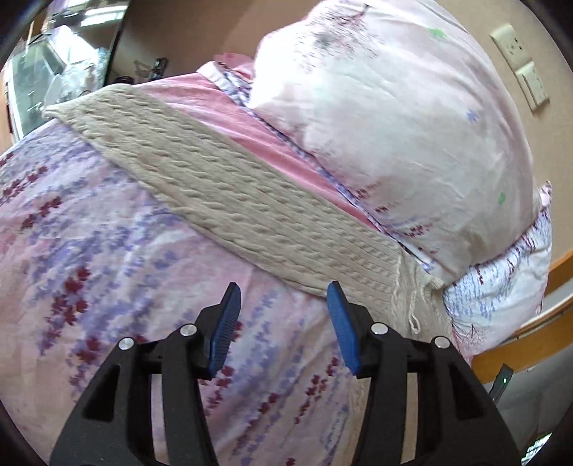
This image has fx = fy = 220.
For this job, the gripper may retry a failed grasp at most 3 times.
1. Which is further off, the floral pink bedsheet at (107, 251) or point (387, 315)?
Between the floral pink bedsheet at (107, 251) and point (387, 315), the greater distance from the camera belongs to point (387, 315).
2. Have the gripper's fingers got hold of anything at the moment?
No, the fingers are open and don't appear to be holding anything.
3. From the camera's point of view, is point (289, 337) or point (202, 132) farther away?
Given point (202, 132) and point (289, 337), the farther one from the lens is point (202, 132).
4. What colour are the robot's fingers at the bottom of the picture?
Black
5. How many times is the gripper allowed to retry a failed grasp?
It may retry a failed grasp at most 3 times.
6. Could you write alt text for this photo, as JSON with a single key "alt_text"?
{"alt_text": "Black gripper fingers above a bed with floral sheets, a long piece of beige fabric and flower-patterned pillows"}
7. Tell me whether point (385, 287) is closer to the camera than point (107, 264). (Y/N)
N.
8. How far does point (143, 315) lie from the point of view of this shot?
The z-distance from the camera to point (143, 315) is 10.3 cm.
